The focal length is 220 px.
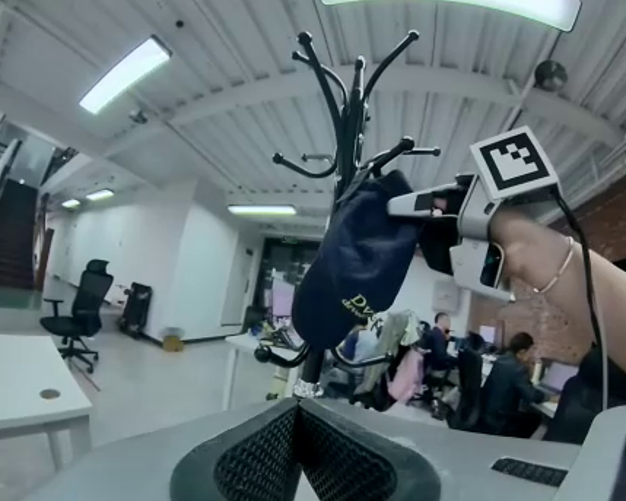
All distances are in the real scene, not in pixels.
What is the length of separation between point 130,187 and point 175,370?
4088mm

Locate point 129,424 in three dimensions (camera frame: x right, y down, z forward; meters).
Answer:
(-1.335, 1.210, 0.966)

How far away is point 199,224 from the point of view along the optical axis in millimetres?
3438

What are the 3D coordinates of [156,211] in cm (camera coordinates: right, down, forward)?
(-275.3, -80.5, 344.8)

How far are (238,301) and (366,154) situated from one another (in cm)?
365.9

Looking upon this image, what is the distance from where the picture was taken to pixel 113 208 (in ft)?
12.981

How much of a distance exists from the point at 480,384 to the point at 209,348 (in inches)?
148.84

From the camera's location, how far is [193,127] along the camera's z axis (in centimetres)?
236.4

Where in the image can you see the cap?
[353,272]

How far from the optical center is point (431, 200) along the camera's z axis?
24.0cm

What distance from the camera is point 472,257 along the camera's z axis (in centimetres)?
19.8

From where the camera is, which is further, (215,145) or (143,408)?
(215,145)

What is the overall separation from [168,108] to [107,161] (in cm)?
170.0

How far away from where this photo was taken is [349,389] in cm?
163.4

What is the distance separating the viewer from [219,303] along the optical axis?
3.891 m

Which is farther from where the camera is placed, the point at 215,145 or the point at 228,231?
the point at 228,231

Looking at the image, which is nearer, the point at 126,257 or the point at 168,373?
the point at 168,373

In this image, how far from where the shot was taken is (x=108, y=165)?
9.089ft

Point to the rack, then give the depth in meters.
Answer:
(349,97), 0.455 meters
